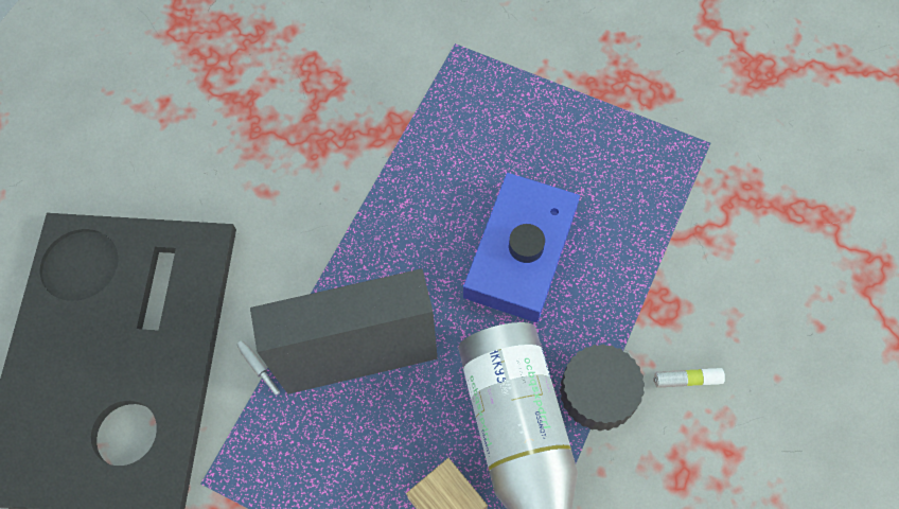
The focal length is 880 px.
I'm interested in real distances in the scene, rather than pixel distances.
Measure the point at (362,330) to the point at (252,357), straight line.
11.8 cm.
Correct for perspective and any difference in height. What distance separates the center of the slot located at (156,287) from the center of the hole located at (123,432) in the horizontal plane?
10.0 cm.
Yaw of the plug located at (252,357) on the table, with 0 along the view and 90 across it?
37 deg.
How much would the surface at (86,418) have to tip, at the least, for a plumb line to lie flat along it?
90 deg.
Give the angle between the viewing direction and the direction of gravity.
23 deg.
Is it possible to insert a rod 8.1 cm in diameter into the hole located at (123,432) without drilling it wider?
No.
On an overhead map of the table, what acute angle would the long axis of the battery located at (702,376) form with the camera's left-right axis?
3 deg.
